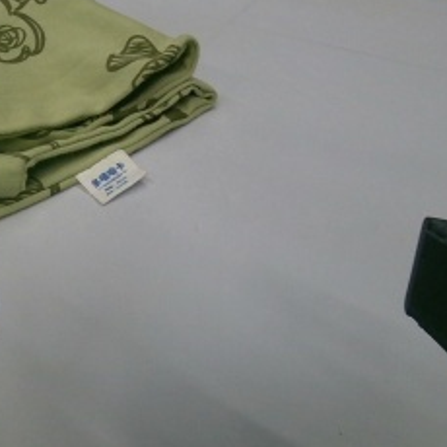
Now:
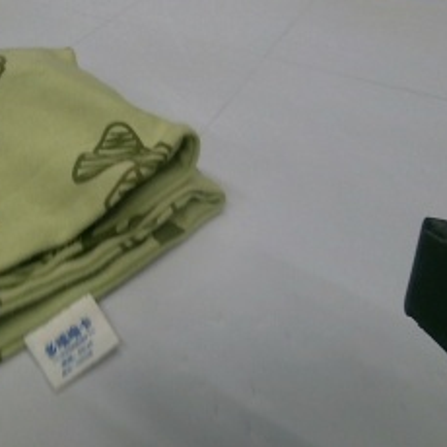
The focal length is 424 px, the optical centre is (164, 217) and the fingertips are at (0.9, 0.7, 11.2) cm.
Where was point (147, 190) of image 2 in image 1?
[160, 81]
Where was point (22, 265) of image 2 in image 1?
[69, 126]
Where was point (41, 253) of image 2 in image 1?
[83, 120]
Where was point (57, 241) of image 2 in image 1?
[95, 111]
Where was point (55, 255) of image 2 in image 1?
[93, 121]
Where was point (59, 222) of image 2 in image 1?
[95, 99]
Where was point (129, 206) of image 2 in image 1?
[146, 92]
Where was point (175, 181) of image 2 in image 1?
[181, 78]
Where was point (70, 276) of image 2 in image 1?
[106, 135]
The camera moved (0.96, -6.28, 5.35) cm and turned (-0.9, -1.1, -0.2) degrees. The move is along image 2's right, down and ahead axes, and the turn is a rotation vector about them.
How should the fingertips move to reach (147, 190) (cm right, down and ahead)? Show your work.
In image 1: (160, 81)
Lens distortion: small
Corrected for the turn = (160, 81) rotated by (0.9, 1.1, 0.2) degrees = (169, 74)
Shift in y = 74 - 190 = -116 px
Pixels from centre = 74 - 217 = -143 px
Depth = (focal length × move down - pixels from centre × move ahead) / shift = (424 × (-6.28) - (-143) × 5.35) / (-116) = (-2662.72 - (-765.05)) / (-116) = -1897.67 / (-116) = 16.4 cm
Right of the camera = (x - centre x) × depth / focal length = (147 - 164) × 16.4 / 424 = -0.7 cm
Down from the camera = (y - centre y) × depth / focal length = (190 - 217) × 16.4 / 424 = -1.0 cm
From the fingertips = (right, down, depth) - fingertips = (-0.7, -1.0, 16.4) - (0.9, 0.7, 11.2) = (-1.6, -1.7, 5.2) cm
Between the fingers? no
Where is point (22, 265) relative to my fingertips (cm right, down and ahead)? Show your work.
In image 1: (69, 126)
Lens distortion: small
Corrected for the turn = (69, 126) rotated by (0.9, 1.1, 0.2) degrees = (78, 119)
Shift in y = 119 - 265 = -146 px
Pixels from centre = 119 - 217 = -98 px
Depth = (focal length × move down - pixels from centre × move ahead) / shift = (424 × (-6.28) - (-98) × 5.35) / (-146) = (-2662.72 - (-524.3)) / (-146) = -2138.42 / (-146) = 14.6 cm
Right of the camera = (x - centre x) × depth / focal length = (22 - 164) × 14.6 / 424 = -4.9 cm
Down from the camera = (y - centre y) × depth / focal length = (265 - 217) × 14.6 / 424 = 1.7 cm
From the fingertips = (right, down, depth) - fingertips = (-4.9, 1.7, 14.6) - (0.9, 0.7, 11.2) = (-5.8, 1.0, 3.4) cm
Between the fingers? no
